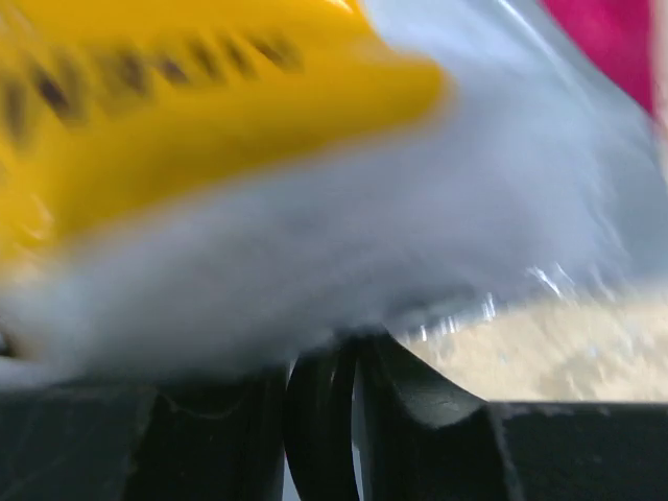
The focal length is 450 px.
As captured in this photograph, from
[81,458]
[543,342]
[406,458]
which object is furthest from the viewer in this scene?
[543,342]

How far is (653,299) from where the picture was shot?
23.9cm

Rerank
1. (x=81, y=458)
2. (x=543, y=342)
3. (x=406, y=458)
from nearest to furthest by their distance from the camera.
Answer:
(x=81, y=458) < (x=406, y=458) < (x=543, y=342)

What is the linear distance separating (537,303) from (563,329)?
0.074 ft

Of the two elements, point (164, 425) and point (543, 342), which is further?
point (543, 342)

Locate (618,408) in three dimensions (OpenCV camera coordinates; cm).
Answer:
(2.1, 1.2, 3.3)

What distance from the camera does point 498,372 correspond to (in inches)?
12.30

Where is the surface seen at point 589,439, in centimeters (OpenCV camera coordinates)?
(1.8, 1.3, 3.1)

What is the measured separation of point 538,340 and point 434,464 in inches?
10.41

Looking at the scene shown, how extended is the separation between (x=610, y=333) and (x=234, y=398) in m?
0.258

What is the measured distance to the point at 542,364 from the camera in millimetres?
292

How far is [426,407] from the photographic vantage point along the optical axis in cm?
6.9

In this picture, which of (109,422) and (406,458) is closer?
(109,422)

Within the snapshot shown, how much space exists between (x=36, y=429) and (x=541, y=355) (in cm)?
30.5

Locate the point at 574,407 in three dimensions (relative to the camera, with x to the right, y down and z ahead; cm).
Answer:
(1.8, 1.2, 3.3)

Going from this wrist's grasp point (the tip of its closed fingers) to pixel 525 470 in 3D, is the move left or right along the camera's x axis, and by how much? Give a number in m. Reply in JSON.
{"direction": "right", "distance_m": 0.018}

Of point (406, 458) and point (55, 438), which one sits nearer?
point (55, 438)

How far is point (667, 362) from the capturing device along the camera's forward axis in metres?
0.254

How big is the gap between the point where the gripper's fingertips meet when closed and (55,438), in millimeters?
119

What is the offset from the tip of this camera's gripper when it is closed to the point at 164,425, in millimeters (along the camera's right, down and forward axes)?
(-11, -12, -107)

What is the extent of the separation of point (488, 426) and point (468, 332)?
284 millimetres

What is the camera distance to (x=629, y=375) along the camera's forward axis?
26.8 cm

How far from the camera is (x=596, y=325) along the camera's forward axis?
0.261 meters

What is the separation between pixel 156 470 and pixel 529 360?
0.976ft

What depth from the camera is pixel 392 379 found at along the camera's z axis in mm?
84

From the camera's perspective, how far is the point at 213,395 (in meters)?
0.074

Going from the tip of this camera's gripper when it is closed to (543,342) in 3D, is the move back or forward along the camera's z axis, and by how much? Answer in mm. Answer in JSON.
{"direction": "forward", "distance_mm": 136}
